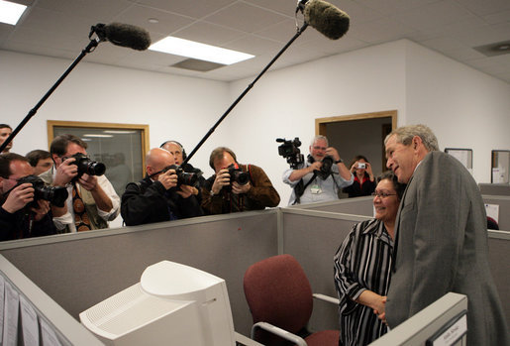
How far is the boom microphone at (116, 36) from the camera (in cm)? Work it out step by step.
Edges: (91, 28), (151, 41)
Real size parallel to the image plane ≈ 21.8 cm
Size in the image = √((151 − 91)² + (41 − 28)²) = 61 px
Focal length ≈ 340 px
Distance = focal length × real size / size in the image = 340 × 21.8 / 61 = 121.5 cm
